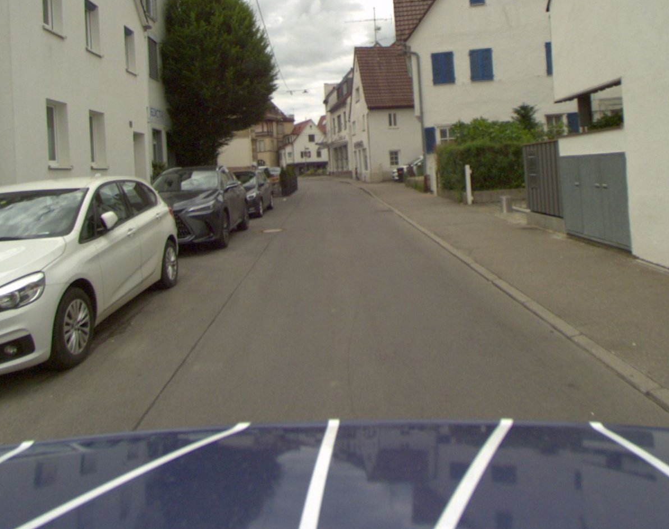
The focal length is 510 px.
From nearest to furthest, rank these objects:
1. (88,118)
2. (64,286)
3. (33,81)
(64,286) < (33,81) < (88,118)

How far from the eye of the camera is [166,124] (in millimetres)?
19694

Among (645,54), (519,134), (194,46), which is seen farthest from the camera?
(194,46)

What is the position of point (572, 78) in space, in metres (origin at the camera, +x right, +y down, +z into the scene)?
(3.58, -2.78, 7.30)

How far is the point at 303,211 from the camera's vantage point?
17.5m

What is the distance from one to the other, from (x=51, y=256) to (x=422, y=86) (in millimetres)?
17974

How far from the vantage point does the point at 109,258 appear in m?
5.14

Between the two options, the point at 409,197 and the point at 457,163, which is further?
the point at 409,197

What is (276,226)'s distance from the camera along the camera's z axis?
45.3ft

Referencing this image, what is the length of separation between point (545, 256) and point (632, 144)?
2235mm

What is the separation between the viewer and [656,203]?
569 cm

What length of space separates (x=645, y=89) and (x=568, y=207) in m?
2.77

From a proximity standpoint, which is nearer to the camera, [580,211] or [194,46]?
[580,211]

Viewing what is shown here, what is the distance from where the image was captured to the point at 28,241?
5747mm

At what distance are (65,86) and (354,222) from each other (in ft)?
24.8

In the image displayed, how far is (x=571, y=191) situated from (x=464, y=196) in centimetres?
733

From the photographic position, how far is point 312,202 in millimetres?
20990

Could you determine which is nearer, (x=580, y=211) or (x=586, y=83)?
(x=586, y=83)

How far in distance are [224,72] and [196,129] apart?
262 centimetres

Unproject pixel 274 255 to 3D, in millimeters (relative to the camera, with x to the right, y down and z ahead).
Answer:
(-1109, -193, 9568)

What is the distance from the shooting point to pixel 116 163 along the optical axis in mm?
11879

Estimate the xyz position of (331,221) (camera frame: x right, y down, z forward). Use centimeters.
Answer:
(-9, -121, 1410)

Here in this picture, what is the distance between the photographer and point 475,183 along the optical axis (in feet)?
49.4
